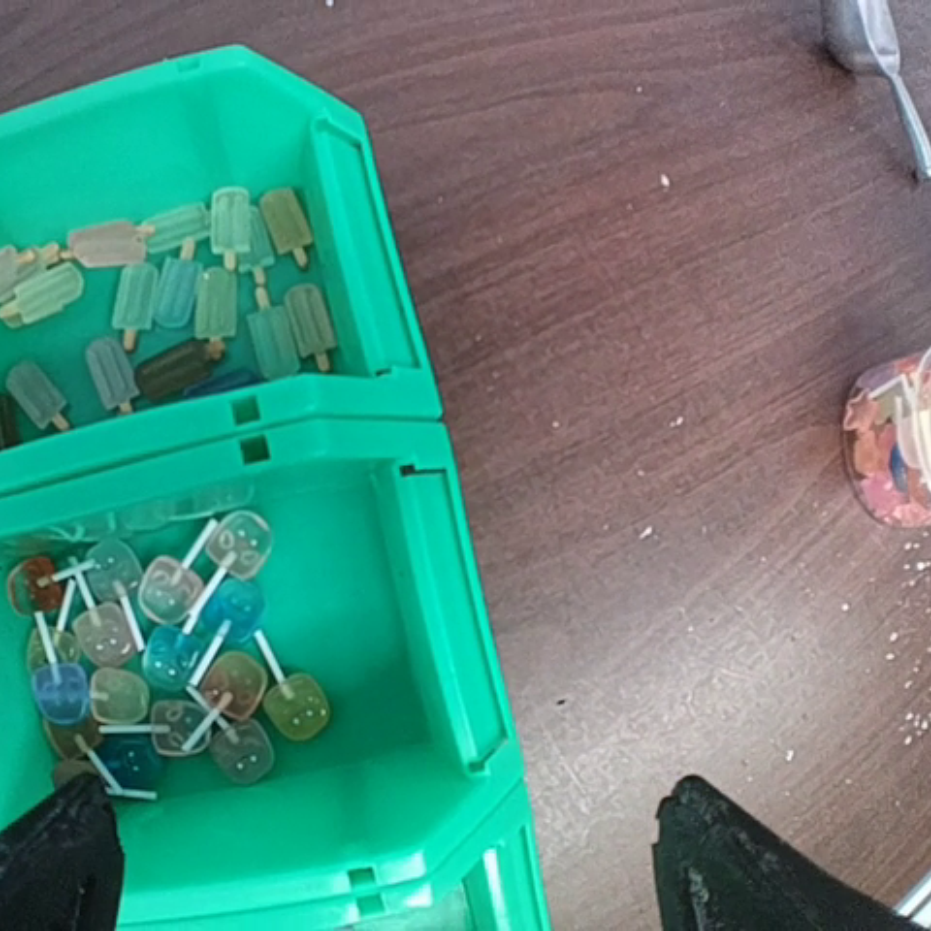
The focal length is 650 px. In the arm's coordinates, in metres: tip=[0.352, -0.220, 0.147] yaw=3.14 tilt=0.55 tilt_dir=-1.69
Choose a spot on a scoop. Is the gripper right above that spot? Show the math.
Scoop: pixel (858, 28)
Spot straight below the gripper: (362, 680)
Error right in the image: about 0.274 m
Error up in the image: about 0.329 m
Image right, in the arm's axes = (cos(yaw), sin(yaw)) = (cos(3.14), sin(3.14)) = (-1.000, 0.002)
Image up, in the arm's axes = (-sin(yaw), cos(yaw)) = (-0.002, -1.000)
Move = error right * image right + error up * image up = 0.274 * (-1.000, 0.002) + 0.329 * (-0.002, -1.000) = (-0.275, -0.328) m
Goal = tip + move = (0.352, -0.220) + (-0.275, -0.328) = (0.077, -0.548) m
Distance to move = sqrt((-0.275)^2 + (-0.328)^2) = 0.428 m
Lined up (within 0.02 m)? 0.428 >= 0.02, so no
